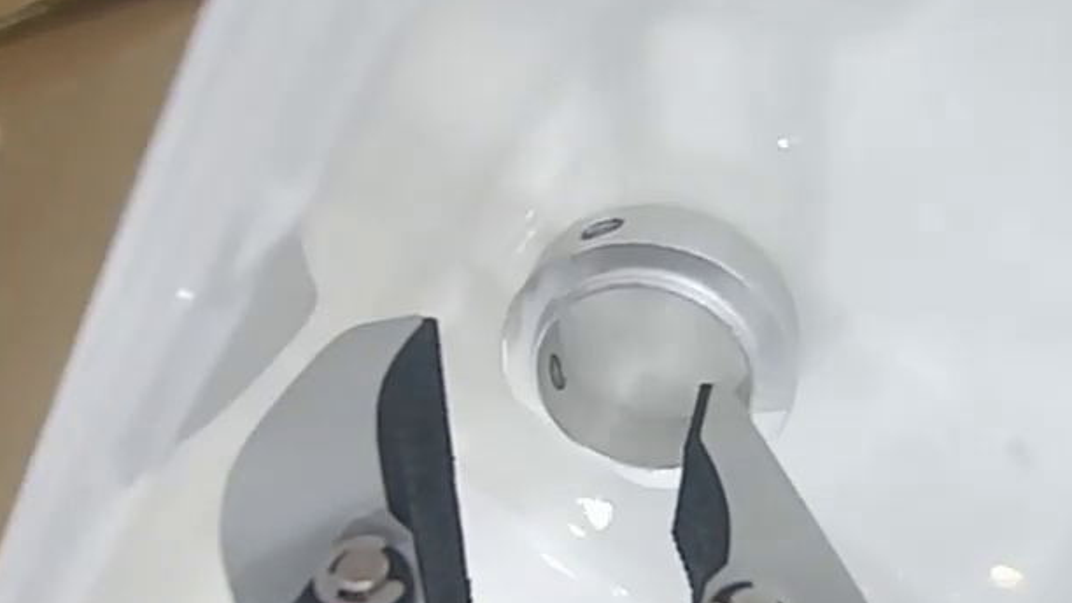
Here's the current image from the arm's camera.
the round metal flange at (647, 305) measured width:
5.0cm.
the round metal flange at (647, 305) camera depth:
14.1cm.
